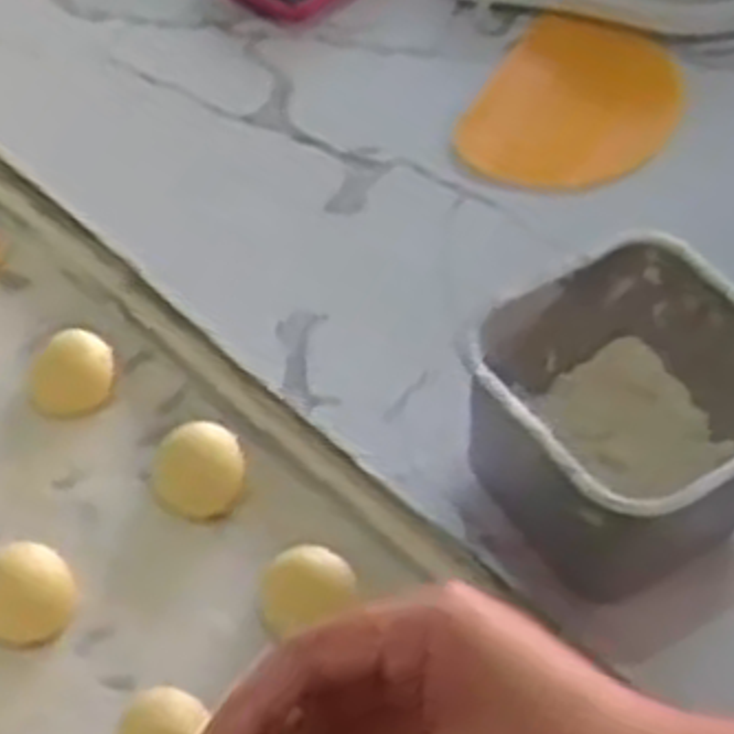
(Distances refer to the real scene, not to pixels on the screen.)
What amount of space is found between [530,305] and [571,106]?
0.236 m

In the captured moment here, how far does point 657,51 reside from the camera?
2.806 feet

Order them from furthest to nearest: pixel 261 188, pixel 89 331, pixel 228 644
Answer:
pixel 261 188 → pixel 89 331 → pixel 228 644

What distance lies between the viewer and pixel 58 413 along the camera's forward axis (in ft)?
2.274

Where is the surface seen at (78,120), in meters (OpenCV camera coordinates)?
(-0.151, -0.129, 0.787)

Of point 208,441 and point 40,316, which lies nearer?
point 208,441

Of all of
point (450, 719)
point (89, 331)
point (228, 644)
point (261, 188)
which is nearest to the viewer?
point (450, 719)

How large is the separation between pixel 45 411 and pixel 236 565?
119mm

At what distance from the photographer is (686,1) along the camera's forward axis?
847 mm

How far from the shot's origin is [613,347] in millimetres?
683

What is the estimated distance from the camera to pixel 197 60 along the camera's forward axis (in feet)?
2.783

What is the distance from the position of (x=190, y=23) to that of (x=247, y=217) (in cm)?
17.3

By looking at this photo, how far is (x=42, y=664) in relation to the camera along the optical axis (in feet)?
2.030

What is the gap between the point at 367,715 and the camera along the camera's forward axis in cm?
46.1

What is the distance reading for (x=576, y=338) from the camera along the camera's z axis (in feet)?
2.248

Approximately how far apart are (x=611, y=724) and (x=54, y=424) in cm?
34.2

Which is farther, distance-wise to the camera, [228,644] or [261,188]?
[261,188]

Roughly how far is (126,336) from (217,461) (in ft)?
0.312

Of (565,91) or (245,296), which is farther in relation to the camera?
(565,91)

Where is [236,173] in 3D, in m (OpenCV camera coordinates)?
(-0.067, -0.100, 0.785)

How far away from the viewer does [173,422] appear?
0.694 metres

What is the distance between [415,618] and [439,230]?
37.4 cm

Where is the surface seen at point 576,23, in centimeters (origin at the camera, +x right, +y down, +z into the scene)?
(11.8, -19.3, 86.2)
